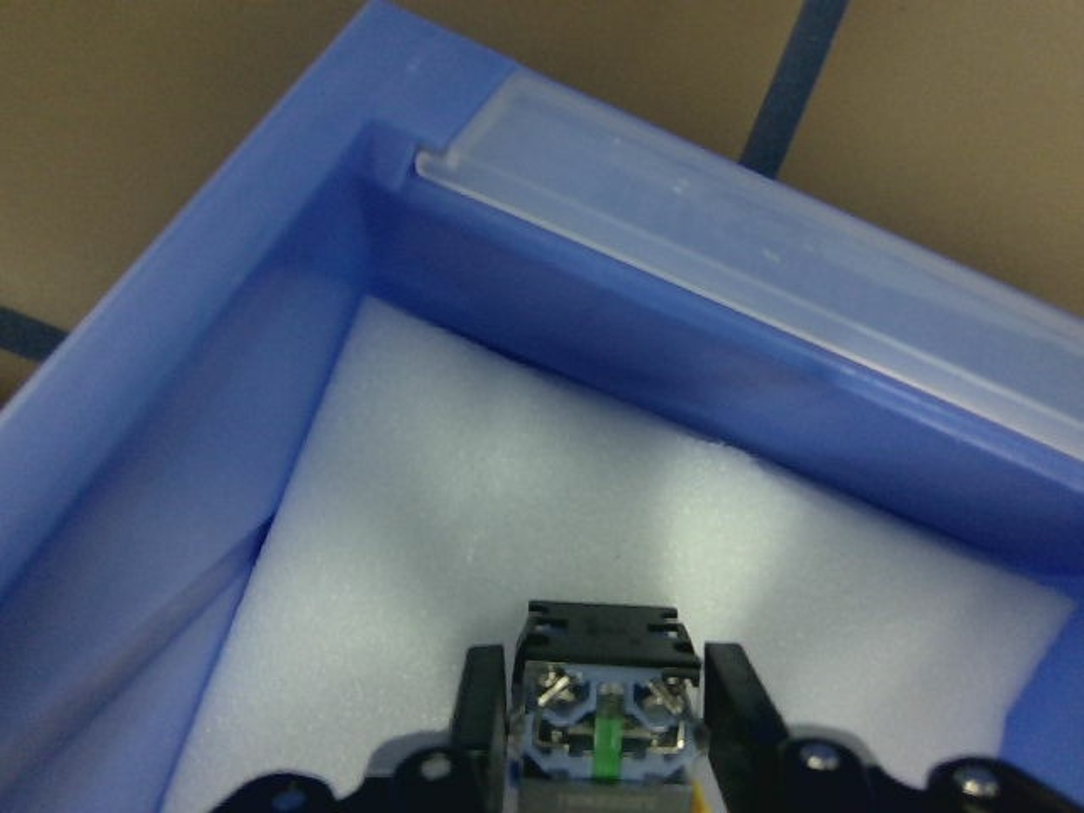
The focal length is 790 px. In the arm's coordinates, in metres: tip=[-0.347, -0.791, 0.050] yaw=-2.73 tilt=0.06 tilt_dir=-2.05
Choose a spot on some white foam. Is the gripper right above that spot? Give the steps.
White foam: at (468, 486)
Spot straight below the gripper: (603, 690)
Gap right in the picture ≈ -0.026 m
Gap up in the picture ≈ 0.040 m
Picture right, in the arm's axes = (cos(yaw), sin(yaw)) = (cos(-2.73), sin(-2.73)) = (-0.916, -0.400)
Picture up, in the arm's axes = (-sin(yaw), cos(yaw)) = (0.400, -0.916)
Move = gap right × picture right + gap up × picture up = -0.026 × (-0.916, -0.400) + 0.040 × (0.400, -0.916) = (0.040, -0.026) m
New position = tip + move = (-0.347, -0.791) + (0.040, -0.026) = (-0.307, -0.817) m
Distance to move = √(0.040² + (-0.026)²) = 0.048 m
Lined up (within 0.02 m)? 0.048 ≥ 0.02, so no
